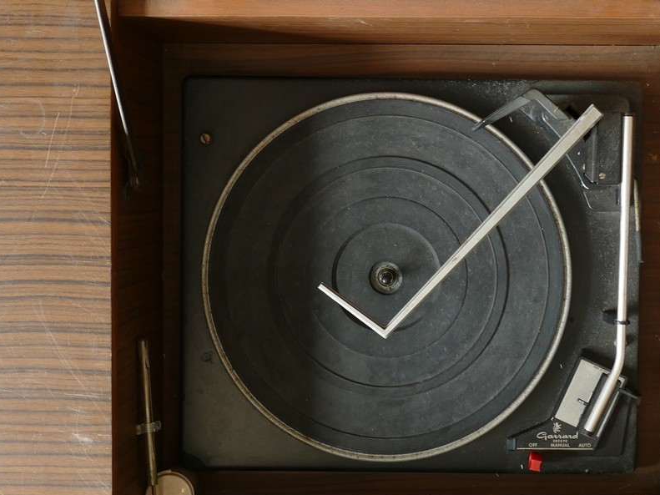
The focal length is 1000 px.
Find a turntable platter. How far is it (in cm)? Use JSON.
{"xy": [377, 258], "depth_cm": 74.2}
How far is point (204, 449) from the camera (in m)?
0.751
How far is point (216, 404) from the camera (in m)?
0.749
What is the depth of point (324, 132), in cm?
73.4
